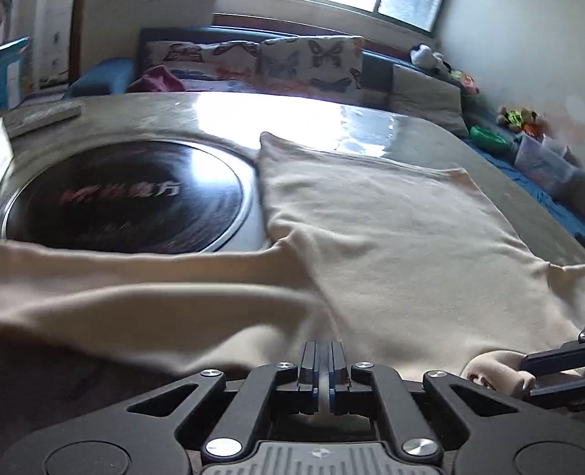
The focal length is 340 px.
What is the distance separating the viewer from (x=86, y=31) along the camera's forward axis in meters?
1.402

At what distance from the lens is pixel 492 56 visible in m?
2.107

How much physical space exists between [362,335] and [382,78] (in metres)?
2.222

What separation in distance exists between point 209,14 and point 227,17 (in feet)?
1.001

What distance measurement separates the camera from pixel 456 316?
8.20 inches

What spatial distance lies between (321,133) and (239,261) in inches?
12.55

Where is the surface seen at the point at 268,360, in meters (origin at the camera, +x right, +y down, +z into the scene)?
(-0.012, 0.060, 0.156)

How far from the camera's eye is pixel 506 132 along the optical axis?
1913 mm

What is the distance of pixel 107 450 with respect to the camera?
50mm

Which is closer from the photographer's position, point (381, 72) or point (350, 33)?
point (381, 72)

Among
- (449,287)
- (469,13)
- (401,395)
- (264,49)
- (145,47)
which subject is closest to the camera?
(401,395)

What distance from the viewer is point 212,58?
1578 mm

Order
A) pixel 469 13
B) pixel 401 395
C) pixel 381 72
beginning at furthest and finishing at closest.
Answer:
pixel 469 13
pixel 381 72
pixel 401 395

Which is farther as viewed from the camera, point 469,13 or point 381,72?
point 469,13

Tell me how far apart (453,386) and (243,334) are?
0.366 ft

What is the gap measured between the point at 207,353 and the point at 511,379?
0.567ft

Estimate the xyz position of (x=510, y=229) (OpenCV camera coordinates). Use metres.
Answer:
(0.254, -0.014, 0.335)

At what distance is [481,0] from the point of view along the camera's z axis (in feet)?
6.752

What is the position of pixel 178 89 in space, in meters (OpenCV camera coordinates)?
(-0.523, -0.673, 1.358)

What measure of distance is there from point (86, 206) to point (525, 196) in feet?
2.076

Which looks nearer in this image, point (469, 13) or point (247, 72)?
point (247, 72)

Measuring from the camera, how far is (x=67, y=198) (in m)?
0.257

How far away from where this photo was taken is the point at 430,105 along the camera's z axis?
2048 millimetres
